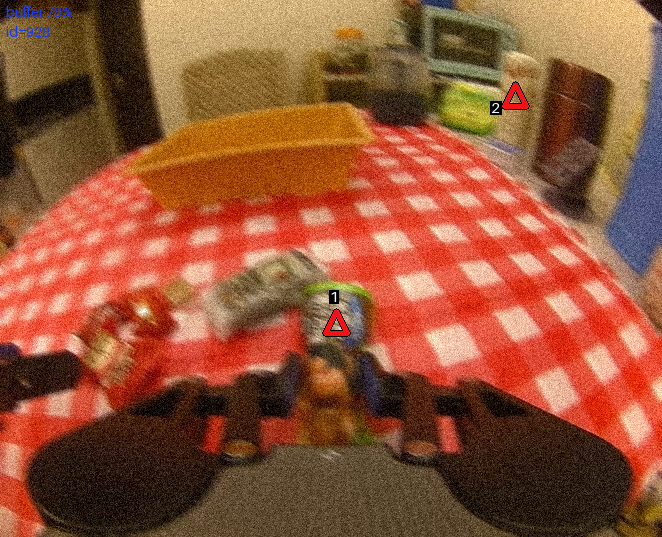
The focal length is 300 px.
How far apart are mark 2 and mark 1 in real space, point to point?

I get 49.0 centimetres.

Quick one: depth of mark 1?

It's roughly 15.1 centimetres from the lens.

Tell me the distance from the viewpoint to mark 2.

About 36.3 centimetres from the camera.

